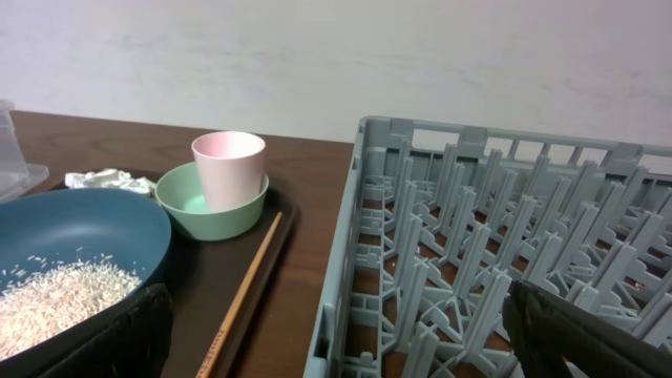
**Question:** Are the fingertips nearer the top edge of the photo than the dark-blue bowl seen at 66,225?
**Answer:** No

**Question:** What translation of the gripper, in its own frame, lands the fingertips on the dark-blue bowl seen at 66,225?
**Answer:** 10.7 inches to the left, 4.1 inches down, 8.7 inches forward

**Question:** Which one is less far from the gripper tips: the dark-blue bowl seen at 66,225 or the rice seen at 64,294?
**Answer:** The rice

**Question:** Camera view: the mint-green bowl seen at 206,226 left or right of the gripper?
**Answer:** Left

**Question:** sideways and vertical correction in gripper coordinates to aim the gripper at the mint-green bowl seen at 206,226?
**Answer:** 5.0 inches to the left, 4.1 inches down

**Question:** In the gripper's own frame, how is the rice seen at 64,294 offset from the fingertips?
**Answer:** 8.9 inches to the left, 5.0 inches down, 5.7 inches forward

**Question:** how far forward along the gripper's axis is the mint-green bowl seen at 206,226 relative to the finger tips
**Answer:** 8.5 inches

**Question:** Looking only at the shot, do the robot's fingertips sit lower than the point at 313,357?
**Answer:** No

